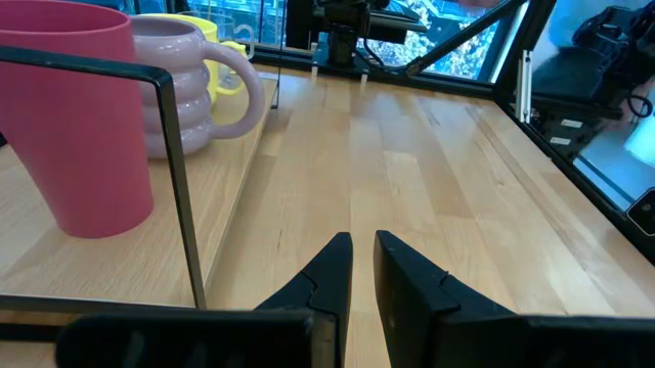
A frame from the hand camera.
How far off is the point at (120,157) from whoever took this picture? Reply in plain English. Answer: In camera coordinates, the point at (120,157) has a depth of 198 mm.
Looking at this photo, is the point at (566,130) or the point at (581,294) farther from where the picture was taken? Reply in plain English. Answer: Of the two, the point at (566,130) and the point at (581,294), the farther is the point at (566,130).
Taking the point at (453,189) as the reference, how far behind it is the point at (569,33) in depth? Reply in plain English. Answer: Relative to the camera, the point at (569,33) is deeper than the point at (453,189) by 338 mm.
